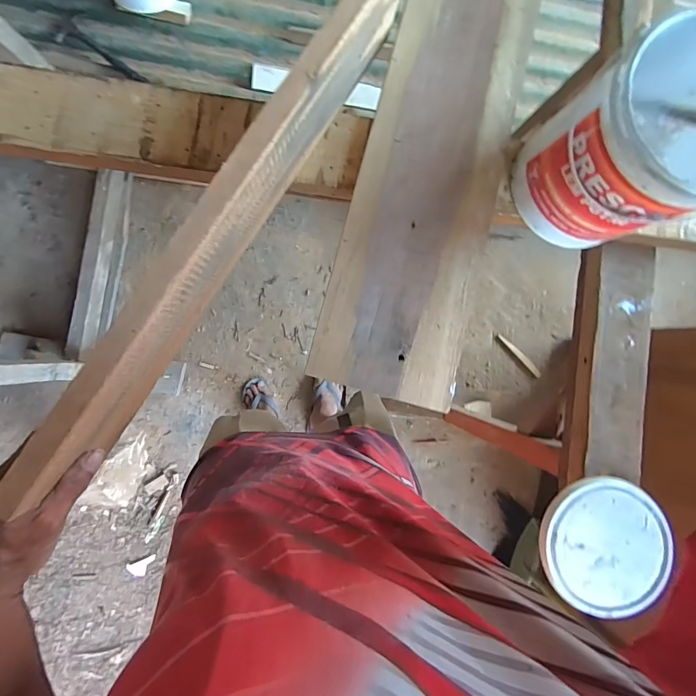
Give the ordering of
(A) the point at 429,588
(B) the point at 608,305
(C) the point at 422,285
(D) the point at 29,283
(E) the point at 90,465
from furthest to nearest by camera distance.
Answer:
(D) the point at 29,283 → (B) the point at 608,305 → (C) the point at 422,285 → (E) the point at 90,465 → (A) the point at 429,588

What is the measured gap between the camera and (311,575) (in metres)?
0.286

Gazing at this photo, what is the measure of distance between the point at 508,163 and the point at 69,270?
138.2cm

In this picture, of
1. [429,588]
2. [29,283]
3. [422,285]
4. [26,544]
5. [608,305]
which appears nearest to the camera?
[429,588]

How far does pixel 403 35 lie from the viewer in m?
0.492

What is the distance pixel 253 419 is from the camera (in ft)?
2.481

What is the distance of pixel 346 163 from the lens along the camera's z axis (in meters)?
0.504

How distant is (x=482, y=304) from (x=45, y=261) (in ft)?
5.198

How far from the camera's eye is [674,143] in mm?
489

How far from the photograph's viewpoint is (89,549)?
1.244m

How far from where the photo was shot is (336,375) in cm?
47.3

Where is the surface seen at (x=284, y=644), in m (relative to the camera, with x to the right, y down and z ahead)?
(-0.034, 0.155, 0.219)

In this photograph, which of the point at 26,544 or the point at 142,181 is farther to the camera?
the point at 142,181

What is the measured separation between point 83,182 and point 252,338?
0.764 m

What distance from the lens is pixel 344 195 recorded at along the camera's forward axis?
1.672 feet

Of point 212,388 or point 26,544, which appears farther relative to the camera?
point 212,388

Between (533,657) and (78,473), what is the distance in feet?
1.223

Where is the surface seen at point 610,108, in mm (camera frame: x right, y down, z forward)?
(239, -221, 355)

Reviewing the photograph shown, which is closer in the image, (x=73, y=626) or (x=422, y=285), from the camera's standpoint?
(x=422, y=285)

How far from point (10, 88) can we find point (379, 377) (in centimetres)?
59.5

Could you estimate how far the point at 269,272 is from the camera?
1.358 metres

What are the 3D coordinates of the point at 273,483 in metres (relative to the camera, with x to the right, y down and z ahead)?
(-0.084, 0.149, 0.448)

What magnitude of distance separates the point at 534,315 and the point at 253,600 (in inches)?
57.22
